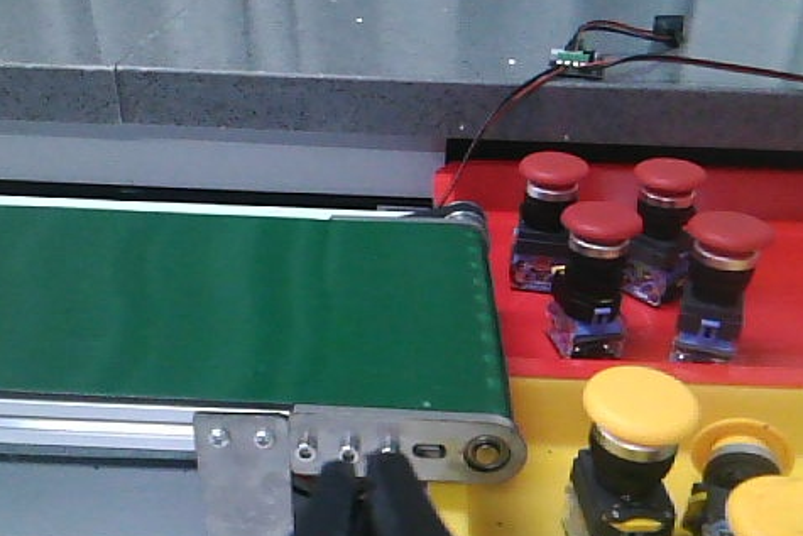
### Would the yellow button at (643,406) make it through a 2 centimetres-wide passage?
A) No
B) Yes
A) No

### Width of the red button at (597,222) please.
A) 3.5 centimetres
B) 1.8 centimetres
A) 3.5 centimetres

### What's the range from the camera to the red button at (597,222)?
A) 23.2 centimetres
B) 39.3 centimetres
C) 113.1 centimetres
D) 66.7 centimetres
B) 39.3 centimetres

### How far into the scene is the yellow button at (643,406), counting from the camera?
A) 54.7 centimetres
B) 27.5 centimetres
B) 27.5 centimetres

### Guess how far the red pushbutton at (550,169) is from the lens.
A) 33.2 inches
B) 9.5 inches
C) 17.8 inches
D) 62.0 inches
C) 17.8 inches

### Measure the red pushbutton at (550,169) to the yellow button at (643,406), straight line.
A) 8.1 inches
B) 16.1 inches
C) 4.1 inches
A) 8.1 inches

